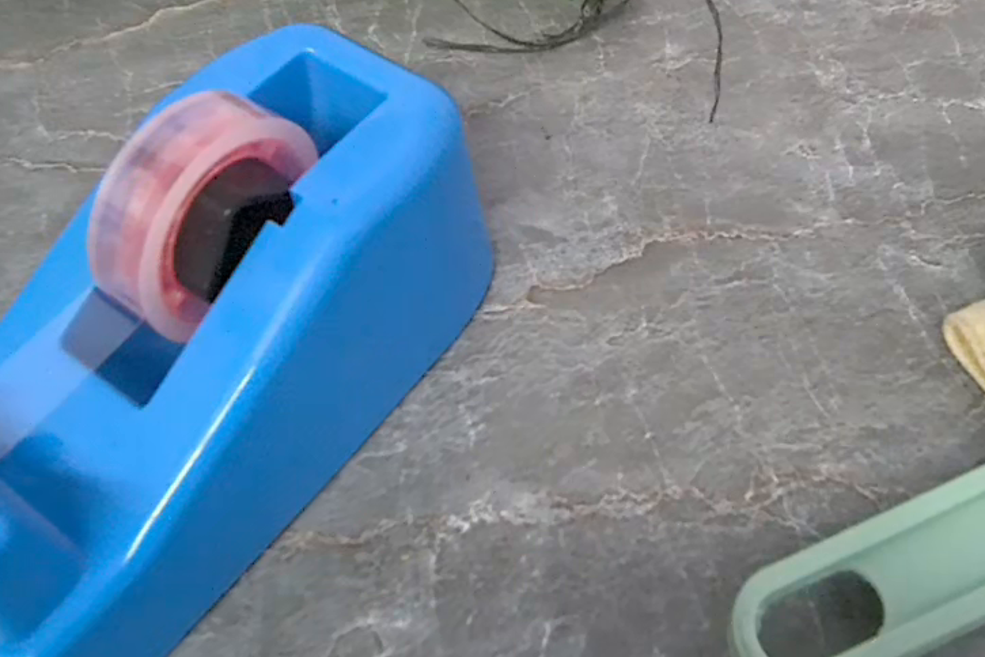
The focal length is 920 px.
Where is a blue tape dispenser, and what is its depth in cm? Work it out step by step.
Location: (261, 280)
Endpoints: (62, 237), (317, 491)
Size in the image = √((317 − 62)² + (491 − 237)²) = 360 px
Physical size ≈ 6.4 cm
Distance from the camera = focal length × physical size / size in the image = 920 × 6.4 / 360 = 16.4 cm
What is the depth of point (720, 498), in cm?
18.2
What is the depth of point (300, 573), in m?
0.169
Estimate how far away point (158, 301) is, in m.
0.153
